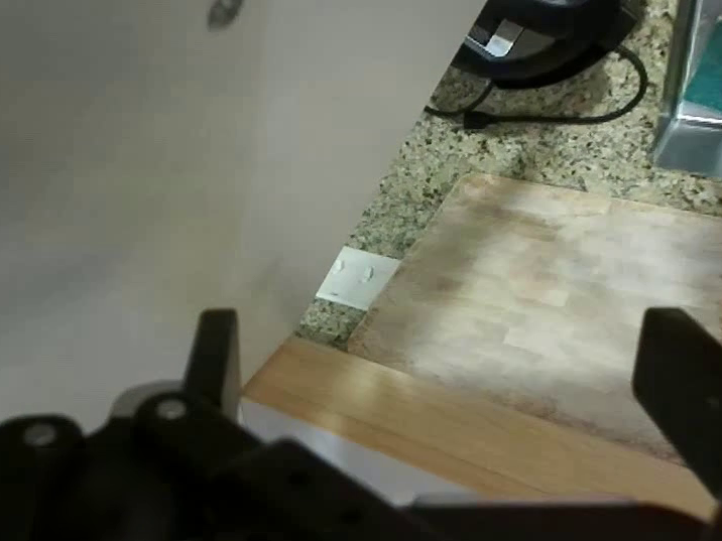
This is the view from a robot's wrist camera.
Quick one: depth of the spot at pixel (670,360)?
Roughly 151 mm
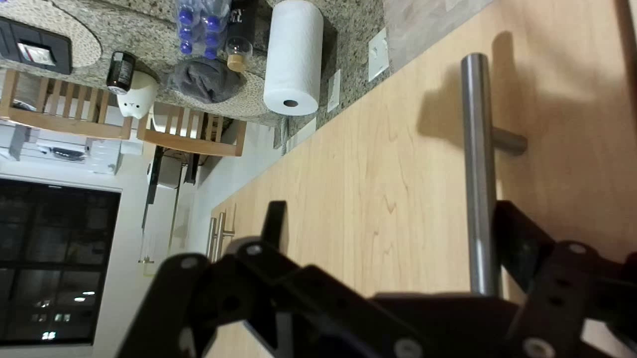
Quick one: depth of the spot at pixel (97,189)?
Roughly 4350 mm
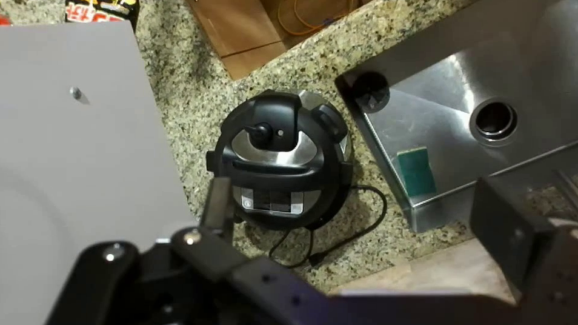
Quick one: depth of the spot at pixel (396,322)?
Roughly 90 mm
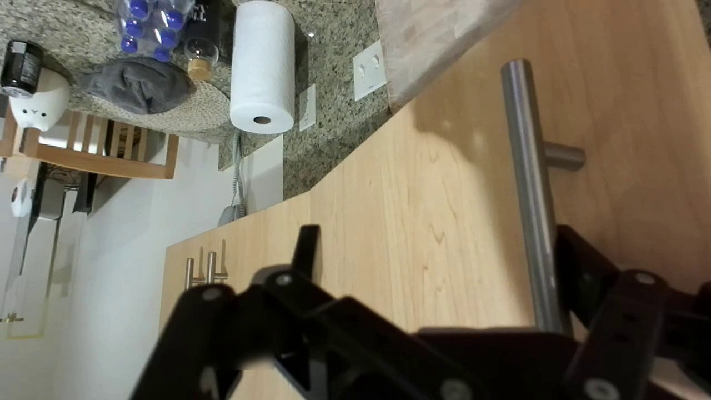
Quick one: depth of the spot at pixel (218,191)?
Roughly 1528 mm
